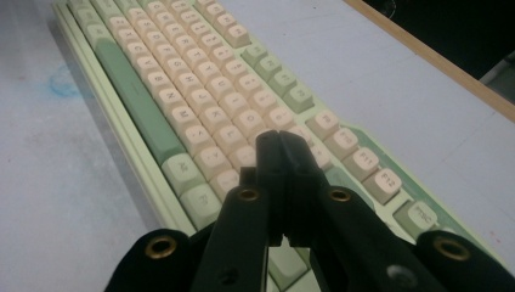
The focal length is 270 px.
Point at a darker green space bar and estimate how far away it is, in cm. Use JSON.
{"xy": [165, 146], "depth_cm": 15.7}
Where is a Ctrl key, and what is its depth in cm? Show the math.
Pixel: (416, 215)
Opposite edges: (404, 229), (427, 205)
Apparent span = √((427 - 404)² + (229 - 205)²) = 33 px
True span ≈ 2.0 cm
Distance = focal length × true span / apparent span = 270 × 2.0 / 33 = 16.4 cm
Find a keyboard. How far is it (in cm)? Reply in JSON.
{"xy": [196, 89], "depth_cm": 19.1}
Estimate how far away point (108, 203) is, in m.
0.157
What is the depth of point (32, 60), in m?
0.211
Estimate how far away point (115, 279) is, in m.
0.051
